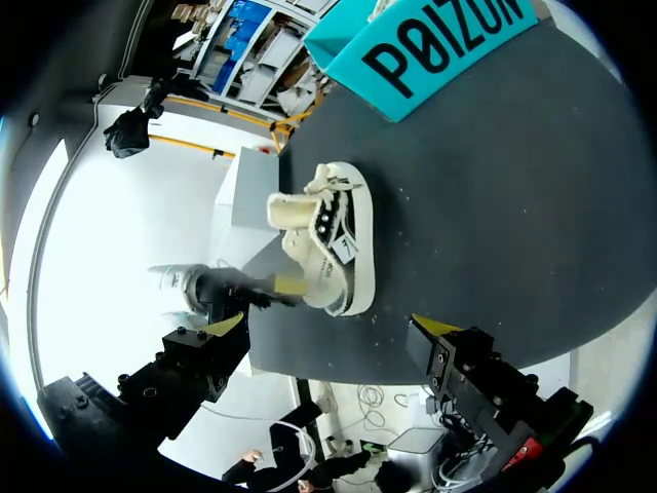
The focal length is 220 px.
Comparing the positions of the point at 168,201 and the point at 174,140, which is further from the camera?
the point at 168,201

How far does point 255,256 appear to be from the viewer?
72.1 cm

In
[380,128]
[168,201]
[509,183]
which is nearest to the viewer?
[509,183]

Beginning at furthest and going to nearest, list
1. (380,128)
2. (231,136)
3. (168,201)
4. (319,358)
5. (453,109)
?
(231,136) > (168,201) > (319,358) > (380,128) > (453,109)

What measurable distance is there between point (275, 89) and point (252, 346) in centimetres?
270.3

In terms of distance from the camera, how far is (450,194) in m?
0.236

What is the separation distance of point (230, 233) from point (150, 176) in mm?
1626

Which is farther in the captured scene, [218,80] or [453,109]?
[218,80]

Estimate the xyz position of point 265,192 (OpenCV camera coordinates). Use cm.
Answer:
(-19.0, -15.1, 60.6)

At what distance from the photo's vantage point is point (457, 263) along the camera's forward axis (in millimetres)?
220

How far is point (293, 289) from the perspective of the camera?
11.16 inches

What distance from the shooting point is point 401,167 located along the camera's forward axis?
0.299 m

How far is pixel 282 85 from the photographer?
2.030 meters

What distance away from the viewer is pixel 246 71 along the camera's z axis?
5.045 ft

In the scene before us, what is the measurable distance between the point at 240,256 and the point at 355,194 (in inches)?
21.28

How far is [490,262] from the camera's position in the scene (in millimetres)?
188

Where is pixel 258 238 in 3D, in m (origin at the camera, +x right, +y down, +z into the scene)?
(-0.208, -0.015, 0.604)

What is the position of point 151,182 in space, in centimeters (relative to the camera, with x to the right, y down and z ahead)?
(-153.8, -53.1, 134.0)

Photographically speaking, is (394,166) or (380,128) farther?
(380,128)

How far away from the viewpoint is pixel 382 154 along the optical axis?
33.3 centimetres

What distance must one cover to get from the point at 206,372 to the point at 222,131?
245.9cm

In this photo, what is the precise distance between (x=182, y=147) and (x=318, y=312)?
2151 millimetres

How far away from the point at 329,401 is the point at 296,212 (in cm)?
159.3
